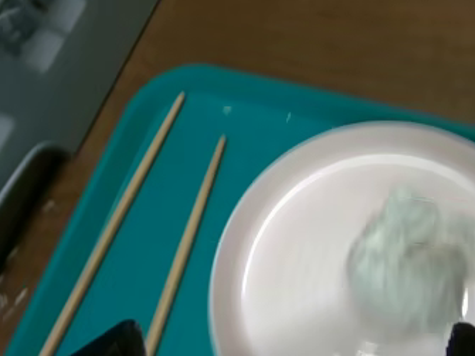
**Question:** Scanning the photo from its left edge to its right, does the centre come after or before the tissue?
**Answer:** Before.

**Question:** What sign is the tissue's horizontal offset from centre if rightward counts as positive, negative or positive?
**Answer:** Positive.

